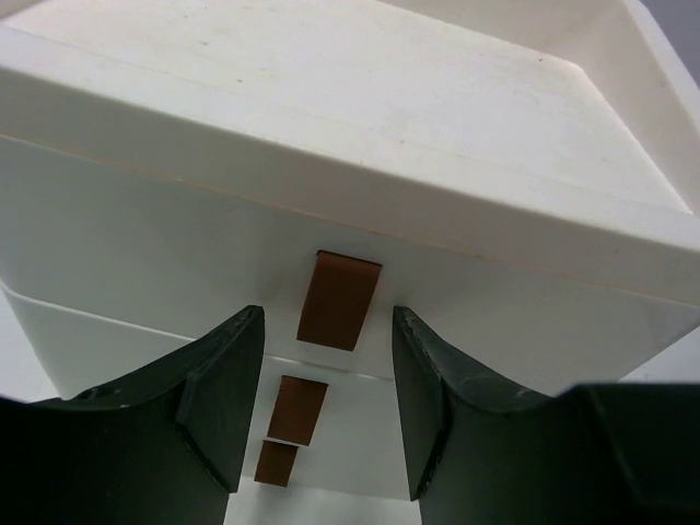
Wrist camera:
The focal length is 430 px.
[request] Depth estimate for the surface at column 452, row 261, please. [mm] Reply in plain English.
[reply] The surface at column 452, row 261 lies at roughly 120mm from the camera.
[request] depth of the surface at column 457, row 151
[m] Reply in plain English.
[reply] In this image, the depth of the surface at column 457, row 151 is roughly 0.145m.
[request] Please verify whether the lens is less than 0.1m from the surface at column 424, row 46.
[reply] no
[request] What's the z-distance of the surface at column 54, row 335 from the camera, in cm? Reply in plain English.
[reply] Relative to the camera, the surface at column 54, row 335 sits at a depth of 16.7cm.
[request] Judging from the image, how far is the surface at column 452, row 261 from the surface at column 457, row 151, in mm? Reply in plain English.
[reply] From the surface at column 452, row 261 to the surface at column 457, row 151 it is 46mm.
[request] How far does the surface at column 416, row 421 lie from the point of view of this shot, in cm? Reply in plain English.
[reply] The z-distance from the camera to the surface at column 416, row 421 is 9.6cm.
